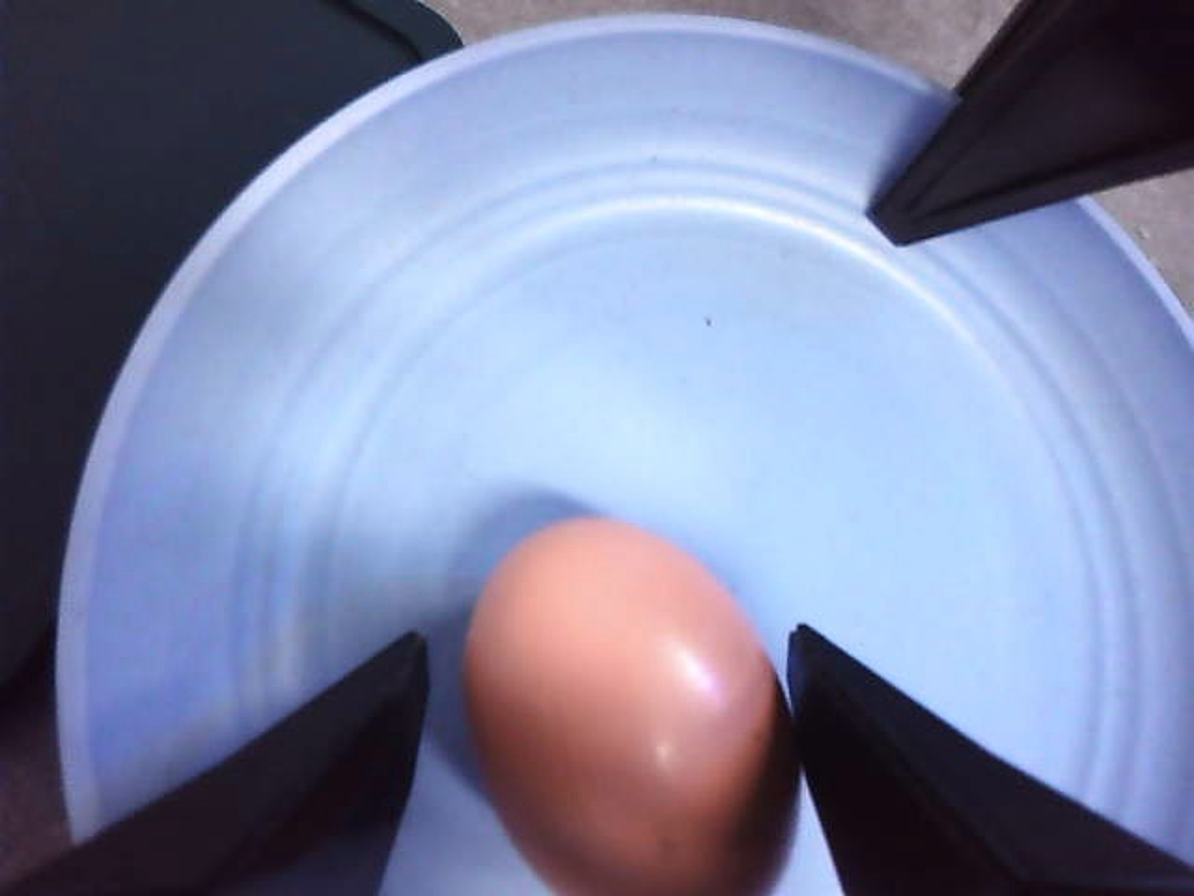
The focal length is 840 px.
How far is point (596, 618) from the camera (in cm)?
11.5
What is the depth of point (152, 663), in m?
0.126
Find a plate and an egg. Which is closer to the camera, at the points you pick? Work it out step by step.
Plate: at (573, 271), depth: about 17.5 cm
Egg: at (631, 727), depth: about 10.8 cm
Comparison: 10.8 < 17.5
Closer: egg
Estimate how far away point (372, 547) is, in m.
0.156
